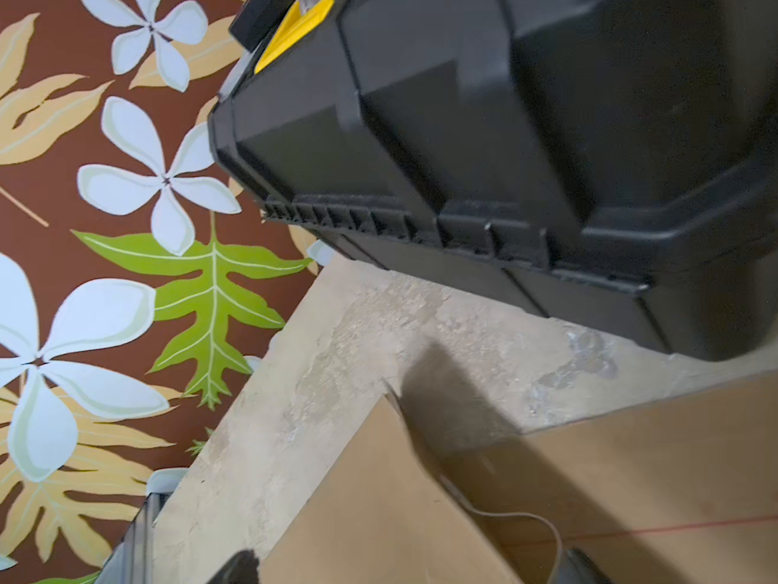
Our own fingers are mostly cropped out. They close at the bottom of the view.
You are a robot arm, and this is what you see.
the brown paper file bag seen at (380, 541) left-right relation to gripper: left
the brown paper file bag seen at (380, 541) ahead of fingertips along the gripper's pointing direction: 11.9 centimeters
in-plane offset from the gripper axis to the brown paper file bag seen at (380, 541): left: 1.7 centimeters / down: 13.9 centimeters
